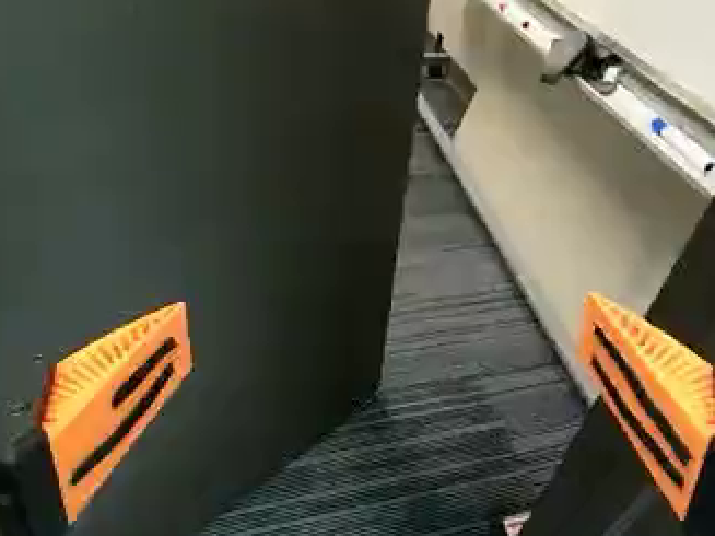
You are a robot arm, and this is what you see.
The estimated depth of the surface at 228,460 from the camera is 0.92m.
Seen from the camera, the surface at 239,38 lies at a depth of 0.46m.
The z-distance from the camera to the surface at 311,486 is 1.04m.
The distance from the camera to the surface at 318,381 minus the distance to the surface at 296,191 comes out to 0.33m.
